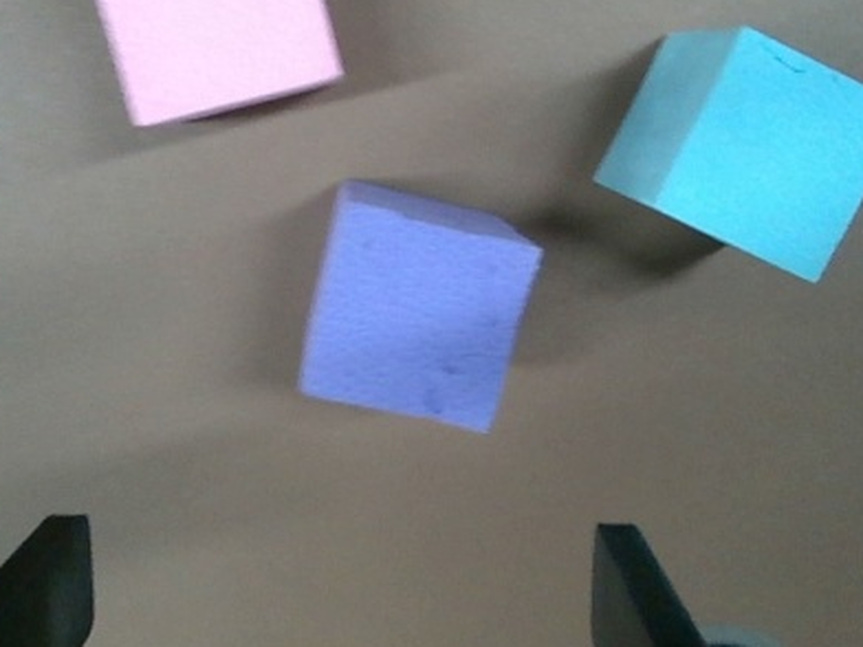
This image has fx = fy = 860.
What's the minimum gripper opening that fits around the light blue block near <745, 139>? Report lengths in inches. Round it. Roughly 3 in.
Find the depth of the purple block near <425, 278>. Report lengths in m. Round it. I'd say 0.25 m.
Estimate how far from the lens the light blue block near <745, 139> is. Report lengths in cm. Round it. Maybe 25 cm.
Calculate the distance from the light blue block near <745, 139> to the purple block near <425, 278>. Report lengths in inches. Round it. They're about 4 in apart.
